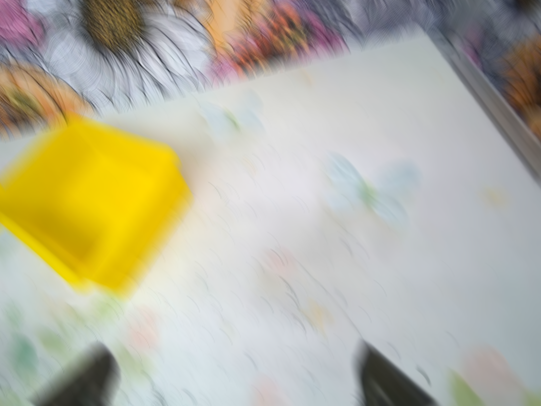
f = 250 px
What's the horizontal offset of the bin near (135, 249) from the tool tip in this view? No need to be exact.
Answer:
Left 0.12 m
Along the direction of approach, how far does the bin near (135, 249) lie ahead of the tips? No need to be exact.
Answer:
Roughly 0.19 m
